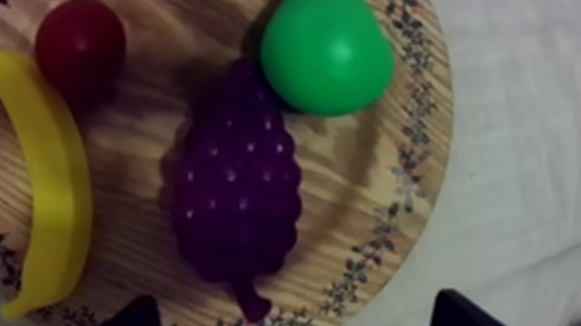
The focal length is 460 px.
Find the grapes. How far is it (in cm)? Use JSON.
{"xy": [237, 183], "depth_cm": 22.2}
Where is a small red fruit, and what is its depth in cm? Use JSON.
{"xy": [78, 47], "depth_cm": 19.7}
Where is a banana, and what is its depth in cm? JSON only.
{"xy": [47, 183], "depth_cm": 21.2}
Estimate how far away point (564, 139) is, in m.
0.31
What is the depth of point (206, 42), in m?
0.25
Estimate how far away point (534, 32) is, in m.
0.29
